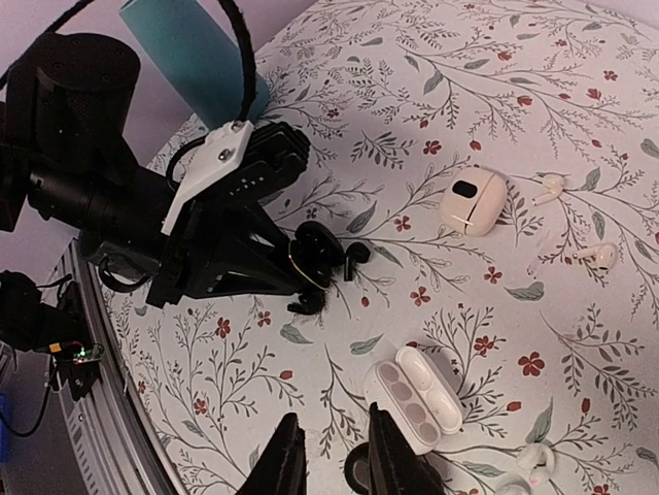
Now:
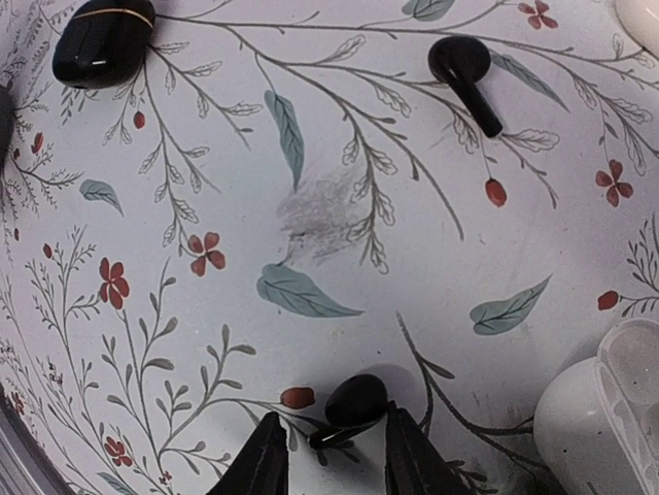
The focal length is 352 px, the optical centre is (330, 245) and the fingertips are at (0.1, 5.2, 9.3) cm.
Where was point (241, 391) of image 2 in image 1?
[266, 372]
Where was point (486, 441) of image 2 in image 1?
[354, 401]
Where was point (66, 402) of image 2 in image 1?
[179, 383]
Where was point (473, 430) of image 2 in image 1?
[349, 395]
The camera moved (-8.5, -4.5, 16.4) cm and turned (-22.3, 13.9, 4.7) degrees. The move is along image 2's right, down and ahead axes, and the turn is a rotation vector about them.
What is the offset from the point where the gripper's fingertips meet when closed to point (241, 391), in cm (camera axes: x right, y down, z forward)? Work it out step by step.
Match in image 1: (266, 372)
Lens distortion: large, but it mostly cancels out here
Corrected for the turn = (266, 372) rotated by (22.3, -13.9, -4.7) degrees = (184, 241)
Disparity in y = 241 - 391 = -150 px
Pixels from centre = 241 - 245 = -4 px
Depth = (focal length * move down - pixels from centre * move ahead) / disparity = (352 * (-4.5) - (-4) * 16.4) / (-150) = (-1584 - (-65.6)) / (-150) = -1518.4 / (-150) = 10.1 cm
Right of the camera ~ -2.8 cm
Down from the camera ~ 4.5 cm
Offset = (right, down, depth) - fingertips = (-2.8, 4.5, 10.1) - (0.1, 5.2, 9.3) = (-2.9, -0.7, 0.8) cm
Between the fingers? maybe
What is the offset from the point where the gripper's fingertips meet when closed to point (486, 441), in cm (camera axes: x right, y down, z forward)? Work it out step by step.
Match in image 1: (354, 401)
Lens distortion: too large to triangulate
Depth ~ 8.8 cm
Right of the camera ~ 4.7 cm
Down from the camera ~ 6.0 cm
Offset = (right, down, depth) - fingertips = (4.7, 6.0, 8.8) - (0.1, 5.2, 9.3) = (4.6, 0.8, -0.5) cm
Between the fingers? maybe
